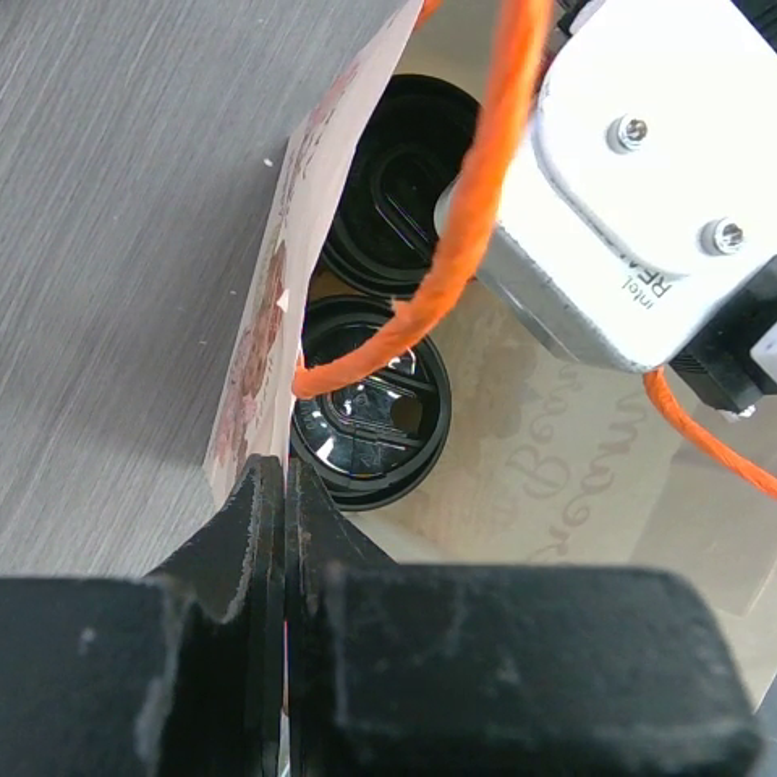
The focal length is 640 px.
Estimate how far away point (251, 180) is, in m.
0.378
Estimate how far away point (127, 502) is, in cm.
37.1
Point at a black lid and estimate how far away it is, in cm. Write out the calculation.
Position in the image: (418, 133)
Endpoints: (365, 292), (435, 80)
Size in the image = sqrt((435 - 365)^2 + (292 - 80)^2) = 223 px
Actual size: about 9.0 cm
Depth = focal length * actual size / size in the image = 640 * 9.0 / 223 = 25.8 cm
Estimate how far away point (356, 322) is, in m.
0.255
